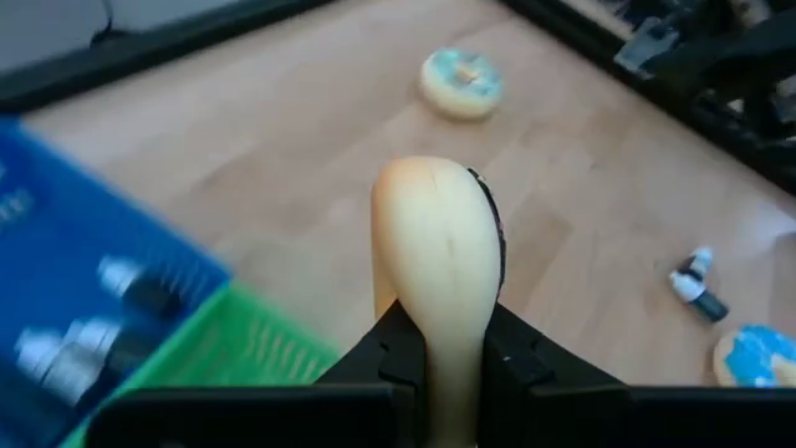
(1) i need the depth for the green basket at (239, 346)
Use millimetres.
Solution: Its depth is about 211 mm.
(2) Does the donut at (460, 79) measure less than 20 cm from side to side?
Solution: Yes.
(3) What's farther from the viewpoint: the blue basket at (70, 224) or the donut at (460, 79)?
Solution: The farther one is the donut.
